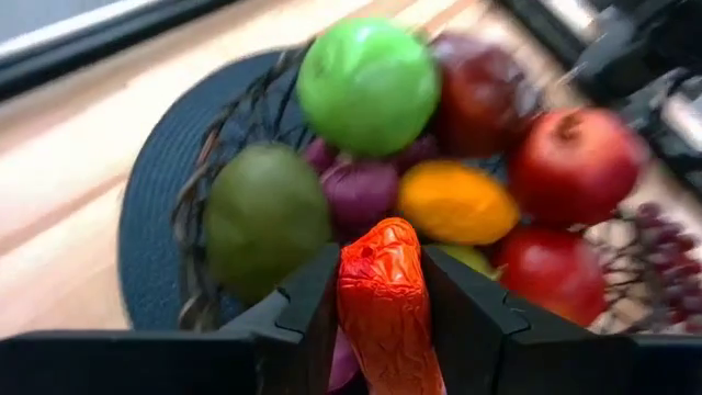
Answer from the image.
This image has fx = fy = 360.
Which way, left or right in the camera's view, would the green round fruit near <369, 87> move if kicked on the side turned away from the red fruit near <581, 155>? right
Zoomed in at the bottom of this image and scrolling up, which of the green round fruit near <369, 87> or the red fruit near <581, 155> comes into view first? the red fruit
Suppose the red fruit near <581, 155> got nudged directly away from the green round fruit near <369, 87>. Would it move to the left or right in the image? right
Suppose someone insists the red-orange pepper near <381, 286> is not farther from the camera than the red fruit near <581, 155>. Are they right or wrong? right
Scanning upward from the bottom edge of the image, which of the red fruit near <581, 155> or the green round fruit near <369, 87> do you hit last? the green round fruit
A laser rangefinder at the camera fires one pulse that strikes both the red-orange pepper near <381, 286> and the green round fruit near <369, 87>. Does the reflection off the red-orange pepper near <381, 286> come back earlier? yes
